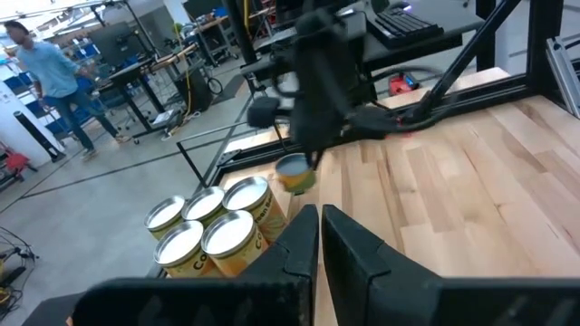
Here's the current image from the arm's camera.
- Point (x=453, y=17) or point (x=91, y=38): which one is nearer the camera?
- Point (x=453, y=17), it seems.
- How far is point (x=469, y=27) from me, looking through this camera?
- Depth: 84.6 centimeters.
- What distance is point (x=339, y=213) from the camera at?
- Depth: 9.7 centimeters.
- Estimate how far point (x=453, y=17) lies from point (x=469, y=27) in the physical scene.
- Approximately 12.1 centimeters.
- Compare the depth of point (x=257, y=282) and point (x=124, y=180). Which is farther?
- Point (x=124, y=180) is more distant.
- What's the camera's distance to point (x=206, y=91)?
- Maybe 472.4 centimeters.
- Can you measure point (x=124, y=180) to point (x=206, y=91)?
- Close to 198.0 centimeters.
